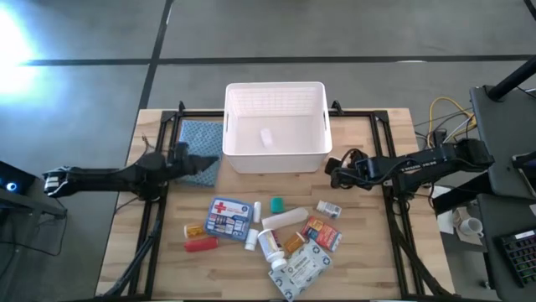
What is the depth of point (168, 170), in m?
0.833
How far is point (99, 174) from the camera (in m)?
0.796
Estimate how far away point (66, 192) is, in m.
0.797
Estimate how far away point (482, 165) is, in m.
0.676
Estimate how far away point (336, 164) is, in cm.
92.8
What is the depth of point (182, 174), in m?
0.849
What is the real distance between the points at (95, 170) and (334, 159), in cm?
76.2
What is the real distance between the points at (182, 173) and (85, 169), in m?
0.278
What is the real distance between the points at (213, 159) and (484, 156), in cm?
74.6
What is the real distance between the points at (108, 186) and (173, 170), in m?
0.229
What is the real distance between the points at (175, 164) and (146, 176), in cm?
9.2
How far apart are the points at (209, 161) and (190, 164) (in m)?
0.079
